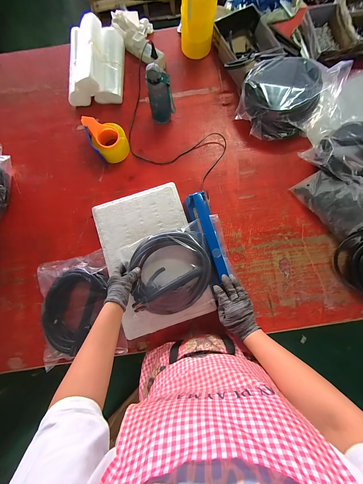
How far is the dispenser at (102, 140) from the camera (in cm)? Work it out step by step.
Opposite edges: (93, 117), (114, 164)
Actual size ~ 18.4 cm
Size in pixels = sqrt((114 - 93)**2 + (164 - 117)**2) = 51 px
Focal length ~ 180 px
Depth = focal length * actual size / size in pixels = 180 * 18.4 / 51 = 64.9 cm
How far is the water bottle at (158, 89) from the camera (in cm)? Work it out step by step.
Opposite edges: (154, 62), (164, 123)
Actual size ~ 20.6 cm
Size in pixels = sqrt((164 - 154)**2 + (123 - 62)**2) = 62 px
Depth = focal length * actual size / size in pixels = 180 * 20.6 / 62 = 59.8 cm
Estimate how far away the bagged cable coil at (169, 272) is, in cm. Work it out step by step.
Opposite edges: (127, 269), (212, 269)
Actual size ~ 23.9 cm
Size in pixels = 212 - 127 = 85 px
Depth = focal length * actual size / size in pixels = 180 * 23.9 / 85 = 50.6 cm
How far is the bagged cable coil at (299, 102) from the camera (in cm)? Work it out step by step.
Opposite edges: (235, 119), (352, 61)
Actual size ~ 46.0 cm
Size in pixels = sqrt((352 - 235)**2 + (119 - 61)**2) = 131 px
Depth = focal length * actual size / size in pixels = 180 * 46.0 / 131 = 63.2 cm
